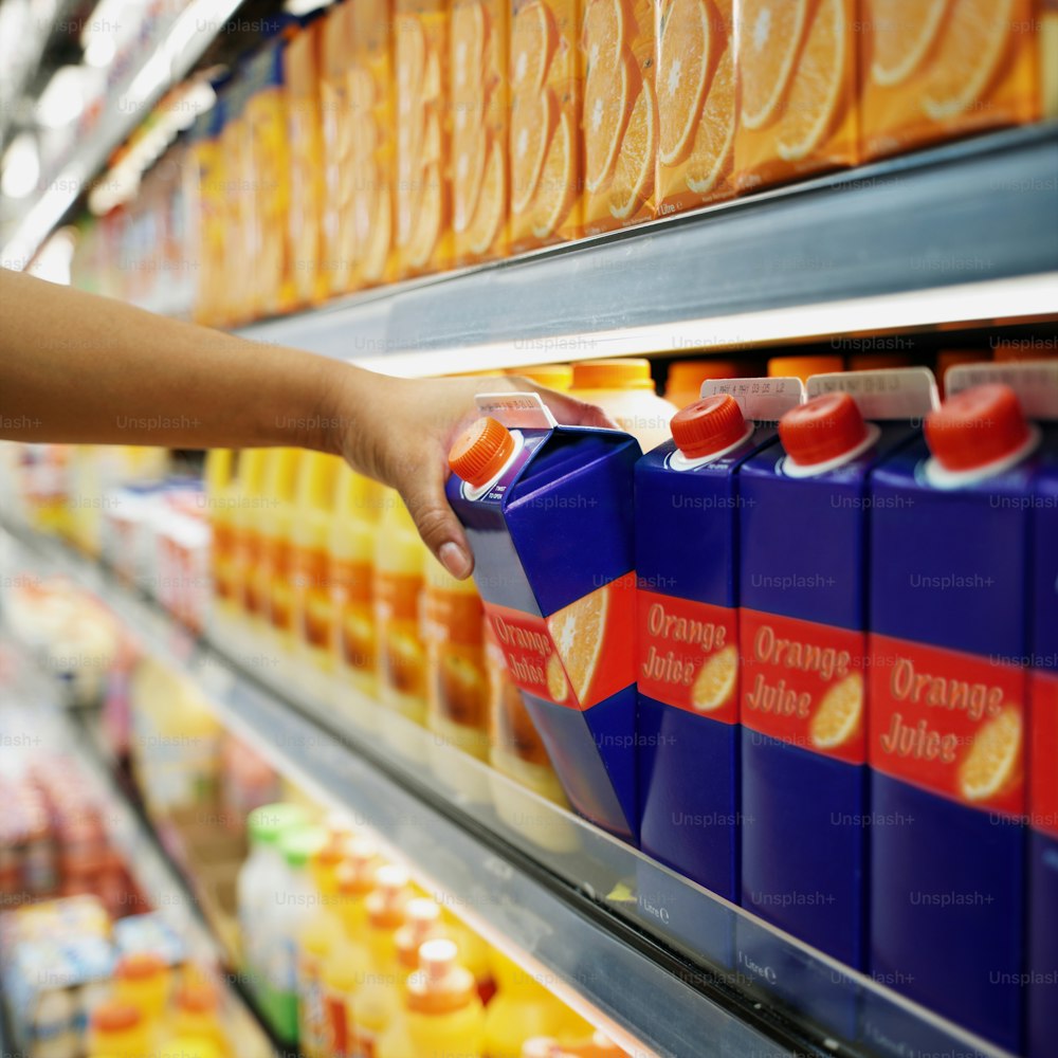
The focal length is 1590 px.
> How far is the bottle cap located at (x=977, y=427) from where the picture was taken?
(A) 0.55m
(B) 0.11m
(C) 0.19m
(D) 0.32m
(A)
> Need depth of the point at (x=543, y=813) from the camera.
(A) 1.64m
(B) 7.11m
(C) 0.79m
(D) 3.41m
(C)
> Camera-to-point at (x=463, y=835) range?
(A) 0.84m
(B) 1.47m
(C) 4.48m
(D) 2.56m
(A)
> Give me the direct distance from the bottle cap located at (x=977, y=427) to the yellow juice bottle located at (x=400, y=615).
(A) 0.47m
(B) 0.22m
(A)
